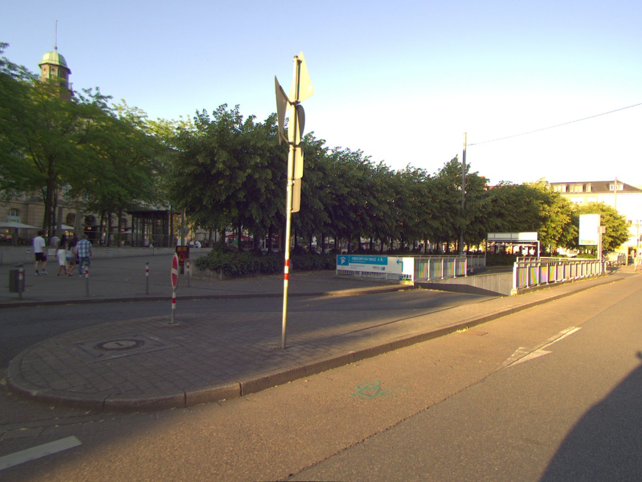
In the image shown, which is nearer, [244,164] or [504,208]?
[244,164]

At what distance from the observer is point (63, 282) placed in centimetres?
1334

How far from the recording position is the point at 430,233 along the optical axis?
32.3 meters

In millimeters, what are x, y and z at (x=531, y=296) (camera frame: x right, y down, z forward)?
(6732, 1700, 13032)

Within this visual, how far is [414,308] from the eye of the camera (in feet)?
31.9

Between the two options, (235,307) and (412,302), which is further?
(412,302)

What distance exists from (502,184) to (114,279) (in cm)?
3487

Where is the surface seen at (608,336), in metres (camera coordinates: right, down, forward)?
(5.35, 1.71, 7.63)

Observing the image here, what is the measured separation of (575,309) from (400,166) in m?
22.2

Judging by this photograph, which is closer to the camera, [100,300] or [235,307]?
[235,307]

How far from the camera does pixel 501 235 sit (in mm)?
32595

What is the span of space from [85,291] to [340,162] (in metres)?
17.2

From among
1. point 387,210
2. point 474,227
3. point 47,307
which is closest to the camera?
point 47,307

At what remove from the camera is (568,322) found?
9.16 m

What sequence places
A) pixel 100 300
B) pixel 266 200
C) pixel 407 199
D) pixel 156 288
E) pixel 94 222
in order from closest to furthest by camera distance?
pixel 100 300 → pixel 156 288 → pixel 266 200 → pixel 407 199 → pixel 94 222

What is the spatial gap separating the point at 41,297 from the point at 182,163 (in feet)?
23.1

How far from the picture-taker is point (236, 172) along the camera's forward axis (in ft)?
51.4

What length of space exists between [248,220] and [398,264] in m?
6.81

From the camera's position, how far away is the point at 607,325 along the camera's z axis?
8754 millimetres

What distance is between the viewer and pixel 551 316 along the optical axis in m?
9.72

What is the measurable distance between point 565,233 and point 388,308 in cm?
3941

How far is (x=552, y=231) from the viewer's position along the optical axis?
40.0 m

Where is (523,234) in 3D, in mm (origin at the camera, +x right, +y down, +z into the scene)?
(15693, -453, 31562)
